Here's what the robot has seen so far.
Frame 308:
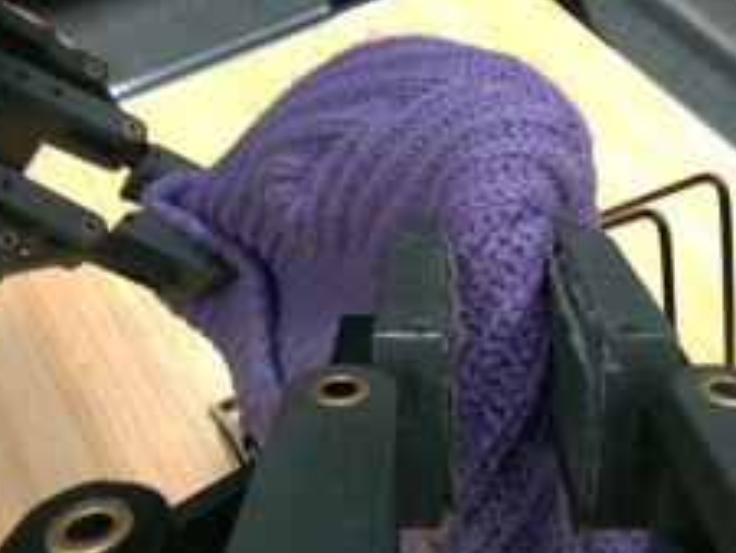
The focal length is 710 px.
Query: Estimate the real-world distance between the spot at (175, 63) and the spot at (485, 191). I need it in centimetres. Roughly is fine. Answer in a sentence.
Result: Taking depth into account, the spot at (175, 63) and the spot at (485, 191) are 138 cm apart.
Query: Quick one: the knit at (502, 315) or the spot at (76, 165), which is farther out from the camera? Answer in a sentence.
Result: Of the pair the spot at (76, 165) and the knit at (502, 315), the one farther out is the spot at (76, 165).
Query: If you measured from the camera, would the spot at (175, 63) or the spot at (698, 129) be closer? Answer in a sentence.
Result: Of the spot at (175, 63) and the spot at (698, 129), the one in front from the camera's view is the spot at (698, 129).
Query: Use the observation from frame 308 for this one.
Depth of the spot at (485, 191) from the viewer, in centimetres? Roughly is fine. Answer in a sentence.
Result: The spot at (485, 191) appears at a camera distance of 11 cm.
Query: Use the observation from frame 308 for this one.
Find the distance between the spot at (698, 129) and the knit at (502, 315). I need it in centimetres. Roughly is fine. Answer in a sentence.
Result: In the real scene, the spot at (698, 129) and the knit at (502, 315) are separated by 43 cm, point to point.
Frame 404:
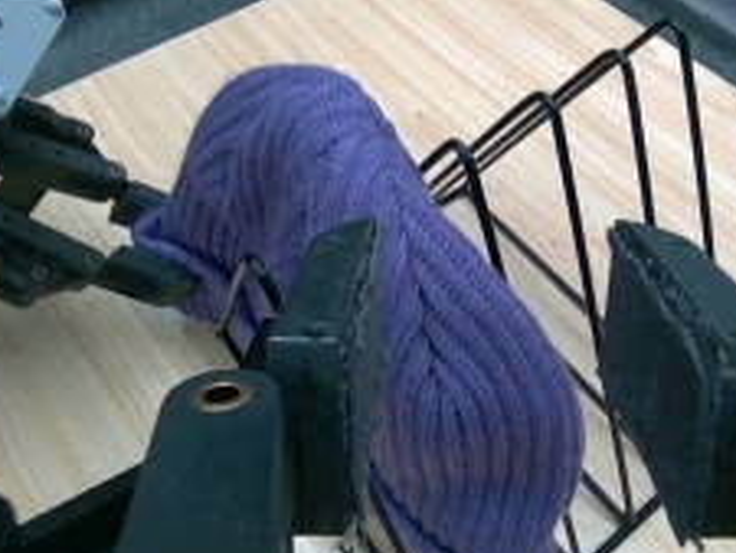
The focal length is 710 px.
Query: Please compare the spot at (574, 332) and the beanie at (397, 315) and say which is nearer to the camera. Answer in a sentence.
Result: Between the spot at (574, 332) and the beanie at (397, 315), the one more in the foreground is the beanie at (397, 315).
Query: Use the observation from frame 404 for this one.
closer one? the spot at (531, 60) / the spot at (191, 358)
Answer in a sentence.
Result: Between the spot at (531, 60) and the spot at (191, 358), the one more in the foreground is the spot at (191, 358).
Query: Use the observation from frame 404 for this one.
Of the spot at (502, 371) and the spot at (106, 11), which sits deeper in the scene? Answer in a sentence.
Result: Comparing the spot at (502, 371) with the spot at (106, 11), the object at greater depth is the spot at (106, 11).
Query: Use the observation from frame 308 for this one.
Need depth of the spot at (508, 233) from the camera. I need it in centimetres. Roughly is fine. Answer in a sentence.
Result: The spot at (508, 233) appears at a camera distance of 10 cm.
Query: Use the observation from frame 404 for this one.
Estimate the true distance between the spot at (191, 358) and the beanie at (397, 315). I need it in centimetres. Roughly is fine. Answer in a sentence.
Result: A string stretched from the spot at (191, 358) to the beanie at (397, 315) would measure 20 cm.
